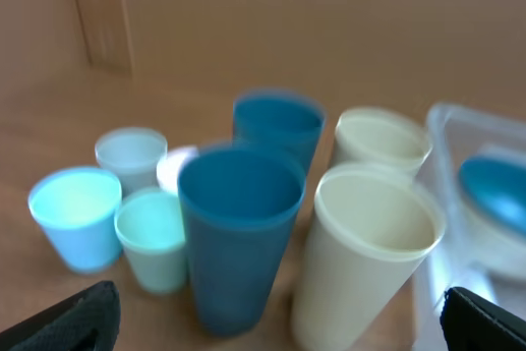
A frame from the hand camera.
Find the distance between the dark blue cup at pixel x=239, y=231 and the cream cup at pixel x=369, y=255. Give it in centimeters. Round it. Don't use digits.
eight centimetres
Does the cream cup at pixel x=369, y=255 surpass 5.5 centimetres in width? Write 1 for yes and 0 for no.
1
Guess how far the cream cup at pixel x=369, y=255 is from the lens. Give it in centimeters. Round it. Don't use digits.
twenty-one centimetres
